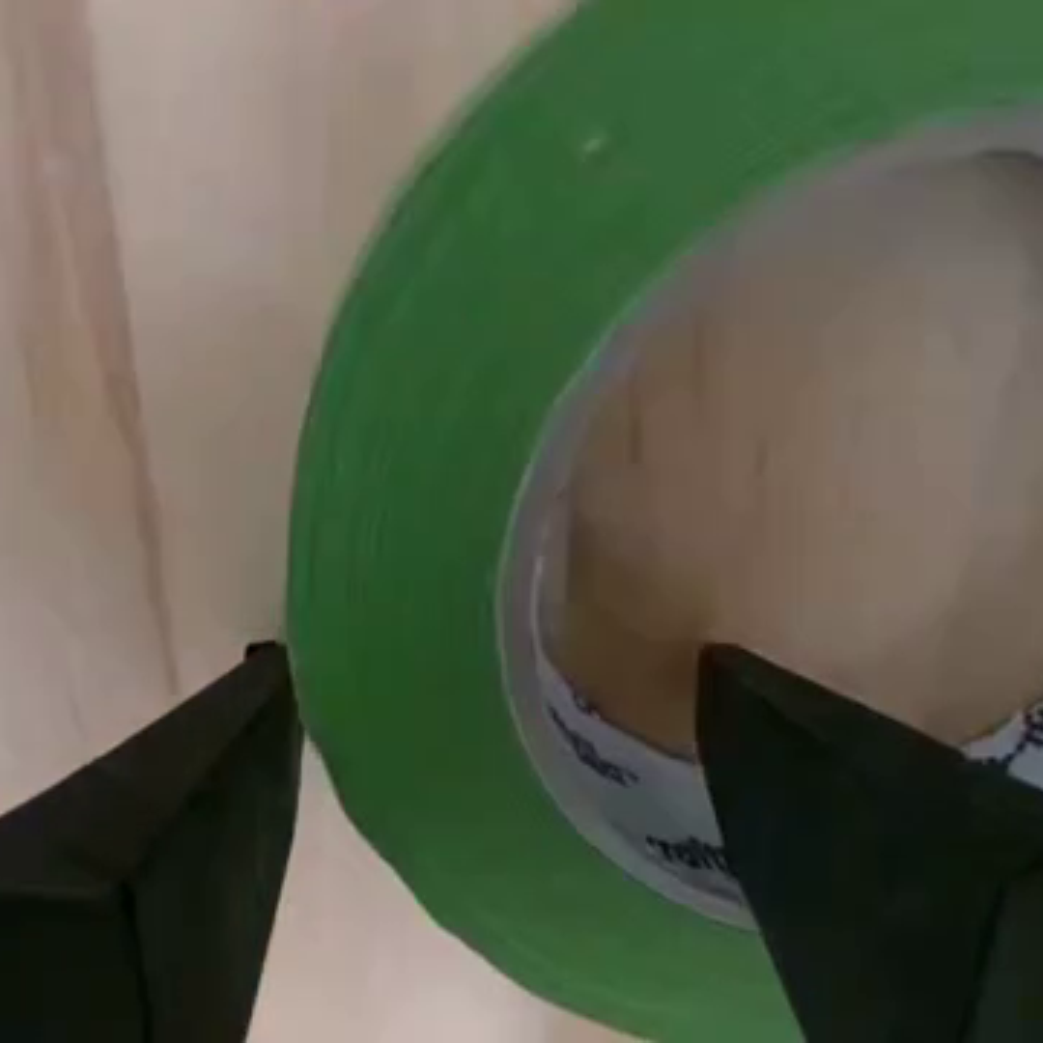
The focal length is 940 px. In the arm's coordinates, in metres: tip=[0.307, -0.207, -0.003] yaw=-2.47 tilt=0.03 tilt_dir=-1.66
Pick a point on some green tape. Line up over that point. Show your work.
Green tape: at (444, 493)
Where the gripper would land: (509, 694)
Offset right in the image ≈ -0.008 m
Offset up in the image ≈ 0.030 m
Image right, in the arm's axes = (cos(yaw), sin(yaw)) = (cos(-2.47), sin(-2.47)) = (-0.783, -0.622)
Image up, in the arm's axes = (-sin(yaw), cos(yaw)) = (0.622, -0.783)
Move = offset right * image right + offset up * image up = -0.008 * (-0.783, -0.622) + 0.030 * (0.622, -0.783) = (0.025, -0.019) m
Target = tip + move = (0.307, -0.207) + (0.025, -0.019) = (0.332, -0.226) m
Length of the move = sqrt(0.025^2 + (-0.019)^2) = 0.031 m
Lined up to begin with (within 0.02 m)? 0.031 >= 0.02, so no
